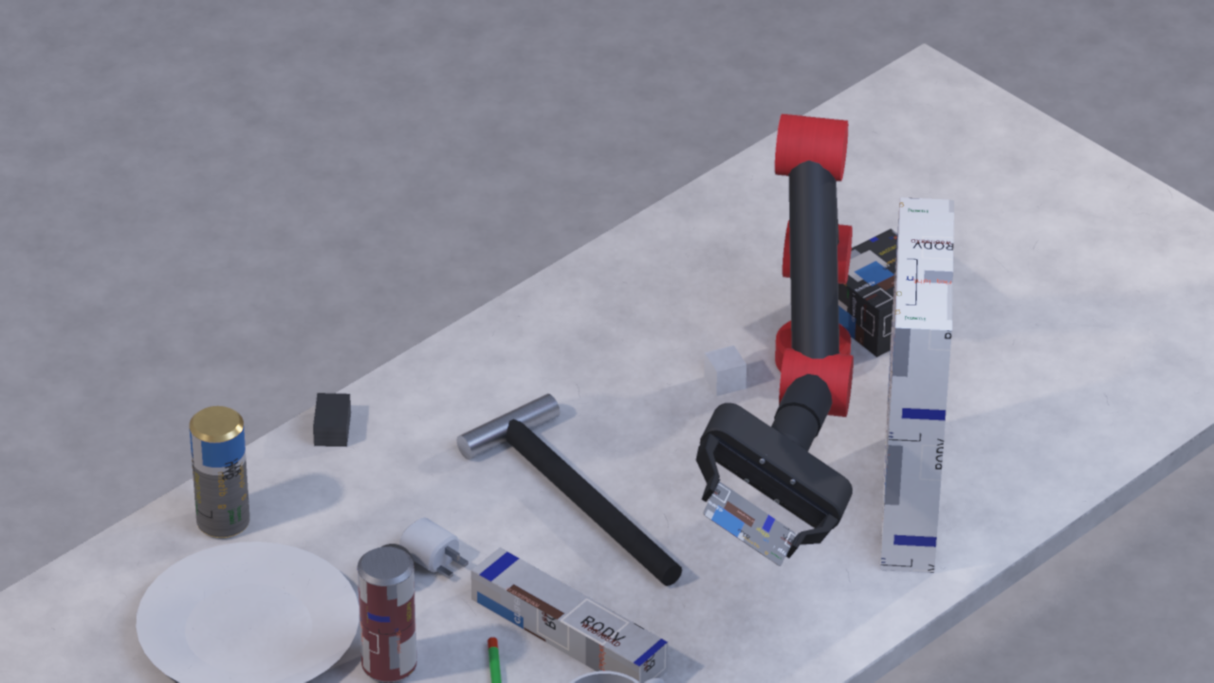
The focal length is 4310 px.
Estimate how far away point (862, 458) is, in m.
4.346
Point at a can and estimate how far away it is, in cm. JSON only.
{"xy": [219, 471], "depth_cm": 418.9}
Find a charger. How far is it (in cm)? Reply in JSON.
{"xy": [432, 546], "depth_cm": 419.4}
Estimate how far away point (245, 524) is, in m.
4.250
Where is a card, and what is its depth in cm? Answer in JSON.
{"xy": [749, 524], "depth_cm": 391.1}
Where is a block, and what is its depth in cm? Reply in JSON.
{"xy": [332, 419], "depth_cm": 434.9}
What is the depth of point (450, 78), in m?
6.318
